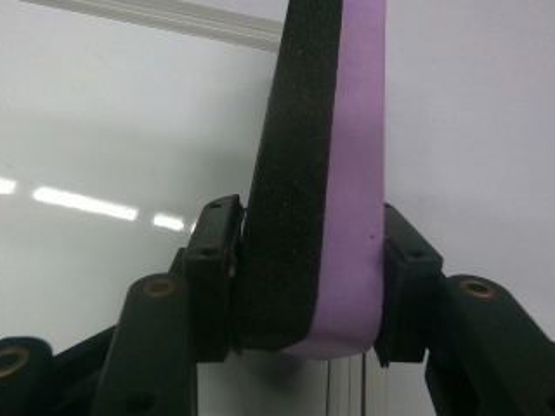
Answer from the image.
the spot at pixel (28, 229) distance from lens (cm) = 11.4
the white board at (49, 113) depth (cm) = 13.1
3D dist the spot at pixel (189, 193) to the eraser at (325, 174) (cm) = 7.0
